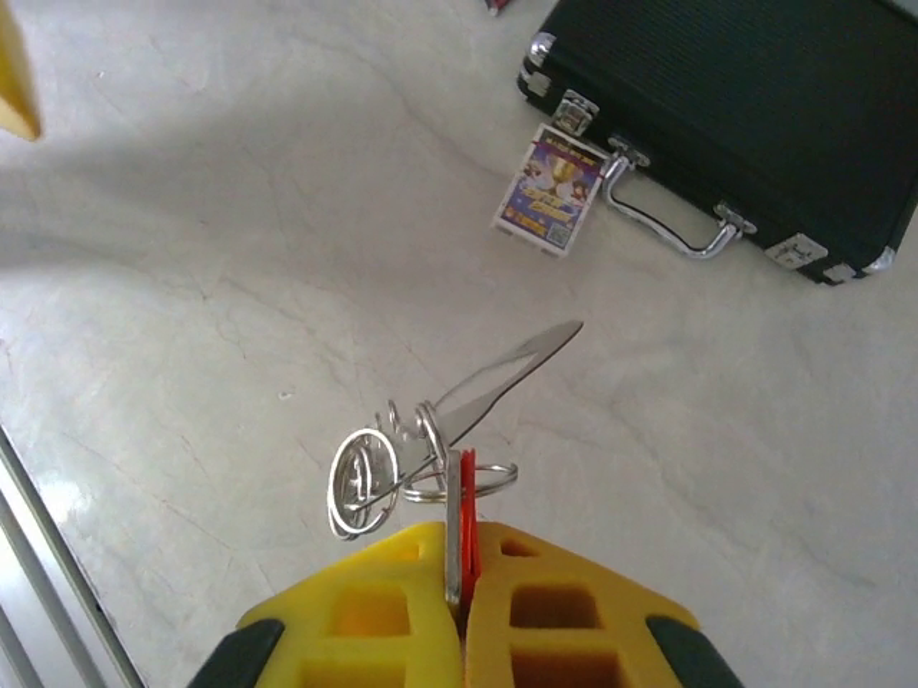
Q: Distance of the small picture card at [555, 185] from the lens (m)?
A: 0.418 m
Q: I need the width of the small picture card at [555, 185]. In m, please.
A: 0.057 m
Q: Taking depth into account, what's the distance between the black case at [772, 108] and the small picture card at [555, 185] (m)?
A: 0.160 m
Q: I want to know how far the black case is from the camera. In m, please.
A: 0.396 m
